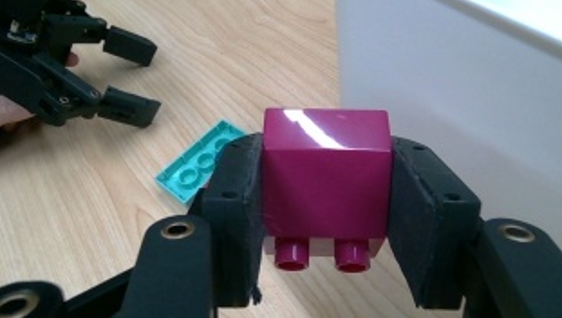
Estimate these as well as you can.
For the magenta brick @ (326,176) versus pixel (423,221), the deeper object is the magenta brick @ (326,176).
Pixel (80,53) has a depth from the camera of thirty-eight centimetres.
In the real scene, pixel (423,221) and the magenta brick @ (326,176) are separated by three centimetres, point to point.
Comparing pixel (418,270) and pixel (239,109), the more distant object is pixel (239,109).
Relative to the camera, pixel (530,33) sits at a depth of ten centimetres.
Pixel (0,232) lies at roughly twenty-six centimetres from the camera.
